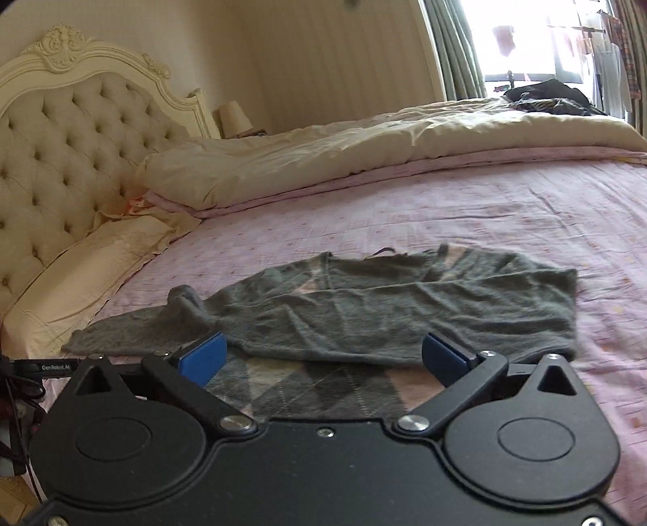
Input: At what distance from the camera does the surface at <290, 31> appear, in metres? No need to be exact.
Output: Maybe 1.91 metres.
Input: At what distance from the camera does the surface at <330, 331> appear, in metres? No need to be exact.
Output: Maybe 0.30 metres.
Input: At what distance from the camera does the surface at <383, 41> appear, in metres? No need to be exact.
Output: Maybe 1.69 metres.
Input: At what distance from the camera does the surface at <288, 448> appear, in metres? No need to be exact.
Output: Maybe 0.05 metres.
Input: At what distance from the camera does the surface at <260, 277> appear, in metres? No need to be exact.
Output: Maybe 0.44 metres.
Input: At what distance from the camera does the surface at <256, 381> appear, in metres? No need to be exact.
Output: Maybe 0.28 metres.
